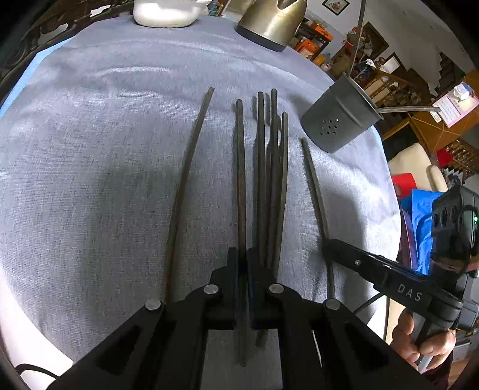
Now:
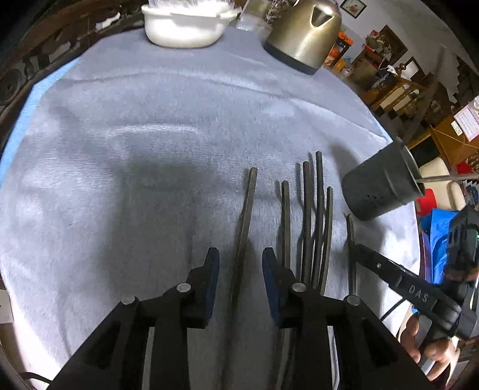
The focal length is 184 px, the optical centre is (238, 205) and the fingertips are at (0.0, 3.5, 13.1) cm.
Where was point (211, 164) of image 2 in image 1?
[177, 89]
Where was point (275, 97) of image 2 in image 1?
[239, 58]
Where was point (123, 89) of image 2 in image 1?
[111, 51]
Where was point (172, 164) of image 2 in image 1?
[147, 88]
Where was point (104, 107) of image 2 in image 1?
[96, 61]
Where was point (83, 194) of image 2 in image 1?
[72, 108]
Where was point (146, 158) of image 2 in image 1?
[126, 84]
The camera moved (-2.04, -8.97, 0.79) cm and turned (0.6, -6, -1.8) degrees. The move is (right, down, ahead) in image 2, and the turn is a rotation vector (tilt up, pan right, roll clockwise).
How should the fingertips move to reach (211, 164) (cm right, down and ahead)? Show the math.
Same point in image 1: (177, 89)
Lens distortion: too large to triangulate
Depth by eye ≈ 16.3 cm
Right of the camera ≈ -2.5 cm
Down from the camera ≈ -3.8 cm
From the fingertips = (right, down, depth) - fingertips = (-2.5, -3.8, 16.3) - (0.0, 3.5, 13.1) = (-2.5, -7.3, 3.2) cm
Would closing now pinch that exact spot? no
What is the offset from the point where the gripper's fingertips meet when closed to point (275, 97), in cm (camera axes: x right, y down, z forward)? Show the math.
Same point in image 1: (239, 58)
Lens distortion: too large to triangulate
Depth by eye ≈ 24.2 cm
Right of the camera ≈ 5.6 cm
Down from the camera ≈ -16.4 cm
From the fingertips = (right, down, depth) - fingertips = (5.6, -16.4, 24.2) - (0.0, 3.5, 13.1) = (5.6, -19.9, 11.1) cm
Would closing now pinch that exact spot? no
